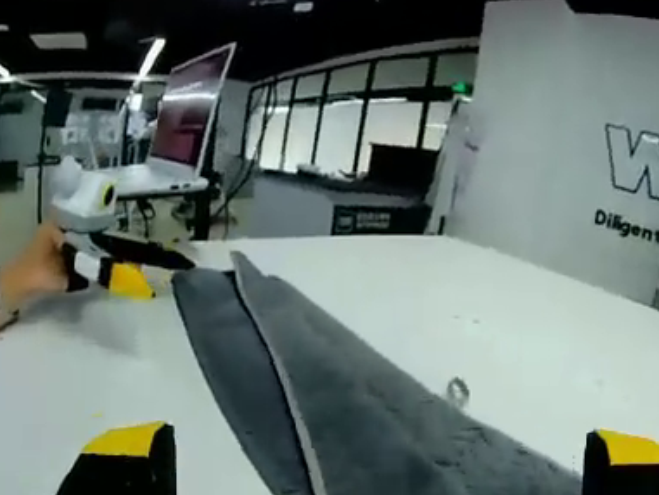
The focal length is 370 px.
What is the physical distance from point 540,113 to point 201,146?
2.591m

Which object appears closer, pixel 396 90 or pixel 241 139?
pixel 396 90

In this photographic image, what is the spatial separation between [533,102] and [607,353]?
2533 mm

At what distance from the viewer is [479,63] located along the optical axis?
100.69 inches

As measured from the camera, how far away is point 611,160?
1.937 metres

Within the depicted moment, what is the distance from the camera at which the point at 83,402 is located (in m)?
0.228

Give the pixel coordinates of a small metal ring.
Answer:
(457, 393)

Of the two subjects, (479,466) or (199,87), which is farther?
(199,87)

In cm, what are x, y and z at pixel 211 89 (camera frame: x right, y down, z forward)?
(-20.9, -27.4, 57.4)

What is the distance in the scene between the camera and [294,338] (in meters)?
0.371

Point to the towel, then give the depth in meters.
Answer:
[369, 459], 0.209 meters

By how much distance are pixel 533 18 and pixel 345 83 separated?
318.9 centimetres

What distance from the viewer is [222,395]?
0.900ft

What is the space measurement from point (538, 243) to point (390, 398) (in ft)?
8.513

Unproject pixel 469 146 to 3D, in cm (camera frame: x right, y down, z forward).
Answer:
(107.0, -80.2, 263.1)

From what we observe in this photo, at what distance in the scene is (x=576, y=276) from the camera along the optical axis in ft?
7.216

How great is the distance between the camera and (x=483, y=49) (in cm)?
251.2

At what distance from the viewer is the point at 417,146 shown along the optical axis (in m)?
4.048

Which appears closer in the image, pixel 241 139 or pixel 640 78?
pixel 640 78
